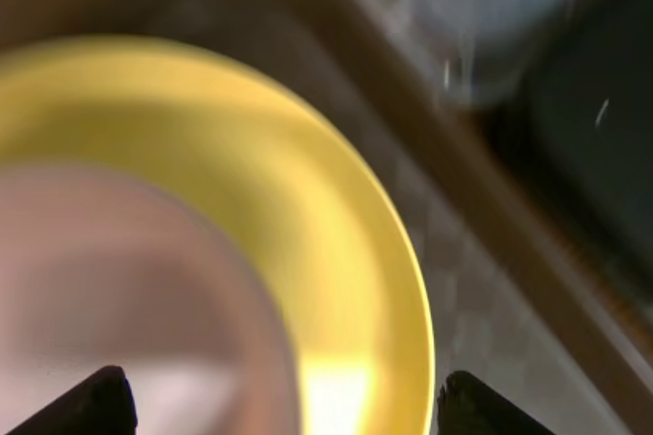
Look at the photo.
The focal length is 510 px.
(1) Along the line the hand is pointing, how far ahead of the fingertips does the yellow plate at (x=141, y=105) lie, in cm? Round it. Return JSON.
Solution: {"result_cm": 10}
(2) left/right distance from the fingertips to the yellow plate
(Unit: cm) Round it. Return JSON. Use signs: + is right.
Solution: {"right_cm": -5}
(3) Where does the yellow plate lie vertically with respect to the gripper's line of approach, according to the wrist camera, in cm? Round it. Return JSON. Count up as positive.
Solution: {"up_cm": 3}
